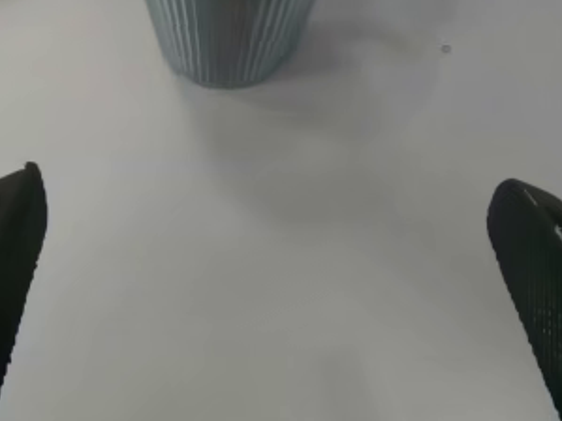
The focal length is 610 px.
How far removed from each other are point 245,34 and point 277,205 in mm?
86

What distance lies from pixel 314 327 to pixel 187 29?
5.78 inches

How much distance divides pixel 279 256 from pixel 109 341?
89 mm

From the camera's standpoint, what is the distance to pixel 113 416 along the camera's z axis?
269mm

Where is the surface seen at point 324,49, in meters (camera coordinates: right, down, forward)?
(0.021, -0.083, 0.320)

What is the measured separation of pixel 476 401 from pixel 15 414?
212 millimetres

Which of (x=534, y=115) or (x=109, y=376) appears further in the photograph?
(x=534, y=115)

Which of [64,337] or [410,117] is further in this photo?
[410,117]

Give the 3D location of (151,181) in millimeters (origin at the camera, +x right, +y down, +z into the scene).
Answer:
(-64, -14, 294)

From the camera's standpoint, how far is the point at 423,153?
31.5 centimetres

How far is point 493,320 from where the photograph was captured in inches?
11.88

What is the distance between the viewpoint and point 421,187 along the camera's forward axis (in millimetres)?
311

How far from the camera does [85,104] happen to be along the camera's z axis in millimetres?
299

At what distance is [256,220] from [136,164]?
6.5cm

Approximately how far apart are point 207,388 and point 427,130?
16.7 centimetres

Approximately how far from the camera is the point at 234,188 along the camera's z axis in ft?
0.980

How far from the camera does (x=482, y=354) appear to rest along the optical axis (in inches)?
11.71

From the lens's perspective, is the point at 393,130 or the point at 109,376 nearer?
the point at 109,376

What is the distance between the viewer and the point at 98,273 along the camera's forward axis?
0.281 metres

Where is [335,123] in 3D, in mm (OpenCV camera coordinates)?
(26, -44, 313)

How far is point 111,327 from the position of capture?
277mm
